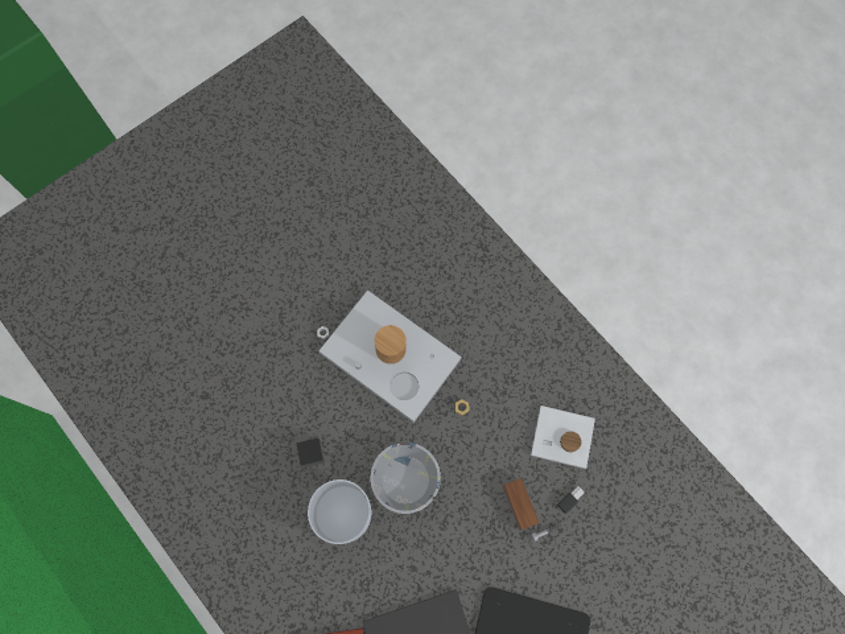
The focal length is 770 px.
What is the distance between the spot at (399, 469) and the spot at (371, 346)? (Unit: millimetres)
176
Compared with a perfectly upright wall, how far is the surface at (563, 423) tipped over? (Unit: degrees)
89
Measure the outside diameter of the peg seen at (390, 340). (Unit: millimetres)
43
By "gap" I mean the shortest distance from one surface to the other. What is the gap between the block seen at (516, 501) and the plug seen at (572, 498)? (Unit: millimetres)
35
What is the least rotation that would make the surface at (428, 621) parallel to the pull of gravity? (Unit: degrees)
90
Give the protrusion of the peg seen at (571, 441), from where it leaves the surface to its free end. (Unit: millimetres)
9
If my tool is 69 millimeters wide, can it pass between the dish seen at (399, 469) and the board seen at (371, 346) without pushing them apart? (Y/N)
N
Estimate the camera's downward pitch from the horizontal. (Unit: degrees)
73
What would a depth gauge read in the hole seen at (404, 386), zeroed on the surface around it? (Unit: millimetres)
8
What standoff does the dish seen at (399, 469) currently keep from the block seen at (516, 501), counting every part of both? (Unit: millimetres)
88
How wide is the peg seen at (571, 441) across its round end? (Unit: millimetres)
28
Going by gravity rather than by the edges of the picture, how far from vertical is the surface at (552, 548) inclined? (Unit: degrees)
90
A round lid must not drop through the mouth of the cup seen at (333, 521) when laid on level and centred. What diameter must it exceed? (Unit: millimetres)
76
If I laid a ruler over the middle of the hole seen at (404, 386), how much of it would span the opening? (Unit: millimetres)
41
